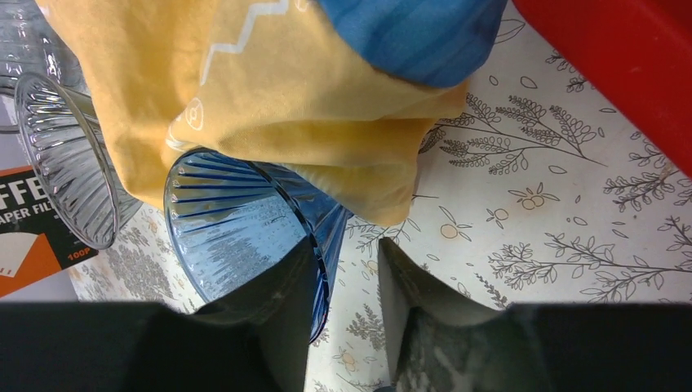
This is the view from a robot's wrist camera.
The estimated depth of the spot at pixel (589, 291) from the camera is 6.0 inches.
The estimated depth of the spot at pixel (273, 236) from the camera is 7.7 inches.
The estimated depth of the spot at pixel (401, 150) from the camera is 4.8 inches.
